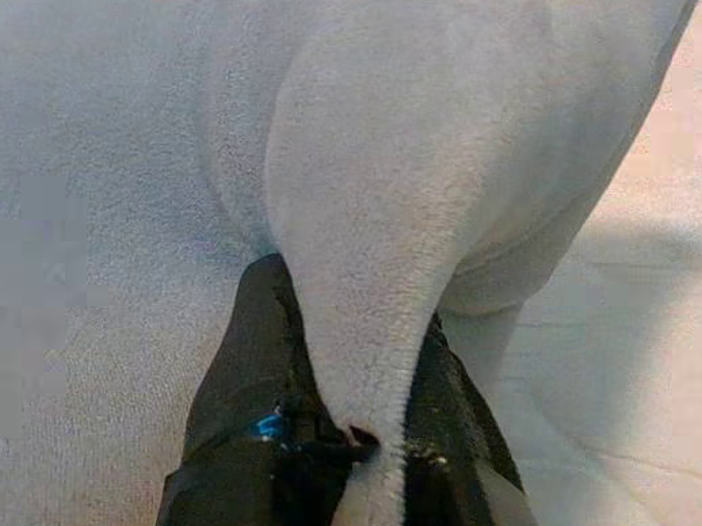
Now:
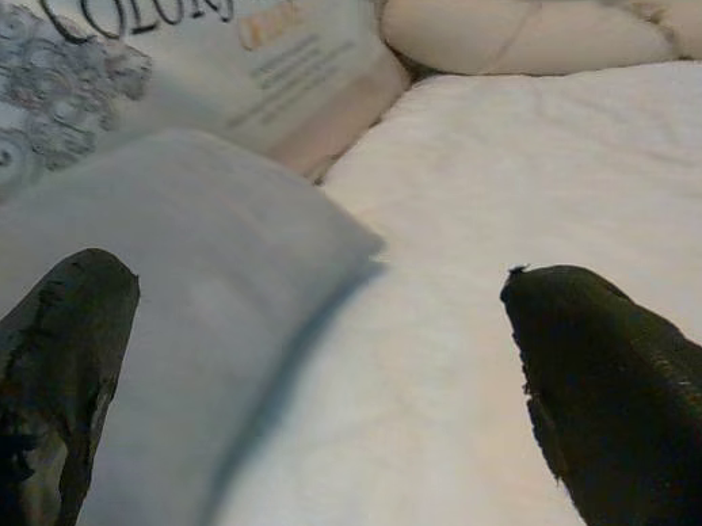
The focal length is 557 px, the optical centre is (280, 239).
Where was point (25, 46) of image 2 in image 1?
out of view
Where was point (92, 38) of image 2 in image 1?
out of view
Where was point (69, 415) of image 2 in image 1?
on the gripper
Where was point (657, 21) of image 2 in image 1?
out of view
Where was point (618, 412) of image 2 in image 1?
on the gripper
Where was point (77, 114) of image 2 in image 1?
out of view
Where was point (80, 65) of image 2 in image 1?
out of view
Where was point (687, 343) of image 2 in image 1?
on the gripper
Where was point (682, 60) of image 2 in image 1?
out of view
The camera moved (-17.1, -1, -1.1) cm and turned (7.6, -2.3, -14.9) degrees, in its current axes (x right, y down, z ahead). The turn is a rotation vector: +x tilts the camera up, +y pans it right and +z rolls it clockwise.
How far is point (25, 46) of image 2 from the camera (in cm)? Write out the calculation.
Match in image 1: out of view, so can't triangulate
Depth ≈ 44.9 cm
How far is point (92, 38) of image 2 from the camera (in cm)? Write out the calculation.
Match in image 1: out of view, so can't triangulate
Depth ≈ 50.5 cm
